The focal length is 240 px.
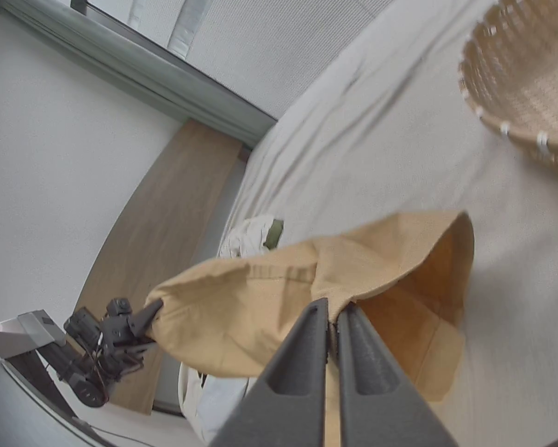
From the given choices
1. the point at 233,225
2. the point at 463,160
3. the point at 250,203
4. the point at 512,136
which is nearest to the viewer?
the point at 512,136

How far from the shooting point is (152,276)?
1.02 metres

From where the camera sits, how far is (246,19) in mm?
968

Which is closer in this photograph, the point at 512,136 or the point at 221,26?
the point at 512,136

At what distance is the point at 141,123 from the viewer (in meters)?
1.31

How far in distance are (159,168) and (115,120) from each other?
445 mm

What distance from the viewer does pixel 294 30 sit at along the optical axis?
3.144ft

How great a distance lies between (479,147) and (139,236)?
1220 mm

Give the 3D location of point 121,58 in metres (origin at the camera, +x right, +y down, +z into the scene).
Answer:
(-0.955, -0.868, 1.078)

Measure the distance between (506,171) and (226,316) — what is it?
0.34m

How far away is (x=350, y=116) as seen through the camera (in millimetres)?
512

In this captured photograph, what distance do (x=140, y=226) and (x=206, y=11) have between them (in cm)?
112.6

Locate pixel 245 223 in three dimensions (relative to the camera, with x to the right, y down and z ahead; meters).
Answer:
(-0.098, 0.001, 0.723)

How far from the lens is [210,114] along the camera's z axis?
1.36 meters

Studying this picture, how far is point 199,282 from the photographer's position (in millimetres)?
282

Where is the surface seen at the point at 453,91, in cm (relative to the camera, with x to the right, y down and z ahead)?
(24.6, -18.3, 25.0)

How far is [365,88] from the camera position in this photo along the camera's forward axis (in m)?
0.50

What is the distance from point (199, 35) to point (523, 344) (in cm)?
162.2

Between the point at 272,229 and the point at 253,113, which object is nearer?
the point at 272,229

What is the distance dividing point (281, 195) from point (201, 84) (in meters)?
0.97

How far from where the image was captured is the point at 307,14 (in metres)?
0.88

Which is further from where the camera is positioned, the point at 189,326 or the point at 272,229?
the point at 272,229

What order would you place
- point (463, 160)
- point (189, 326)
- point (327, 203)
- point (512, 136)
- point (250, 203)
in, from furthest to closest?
point (250, 203), point (327, 203), point (189, 326), point (463, 160), point (512, 136)
